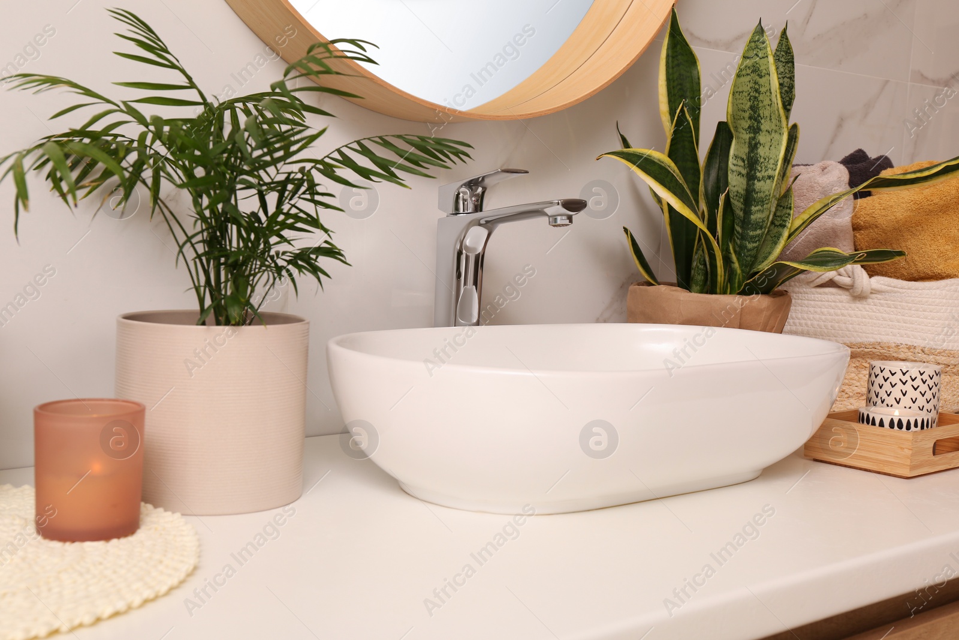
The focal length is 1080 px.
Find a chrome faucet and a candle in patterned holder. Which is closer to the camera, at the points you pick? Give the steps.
Chrome faucet: at (475, 240), depth ≈ 115.9 cm
Candle in patterned holder: at (89, 468), depth ≈ 79.4 cm
Comparison: 79.4 < 115.9
Answer: candle in patterned holder
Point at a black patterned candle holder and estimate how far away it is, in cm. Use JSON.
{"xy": [905, 387], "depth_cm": 112.9}
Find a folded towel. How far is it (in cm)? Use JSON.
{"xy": [829, 221], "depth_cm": 130.4}
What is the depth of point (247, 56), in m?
1.100
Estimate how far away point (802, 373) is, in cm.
96.2
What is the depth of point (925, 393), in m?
1.121
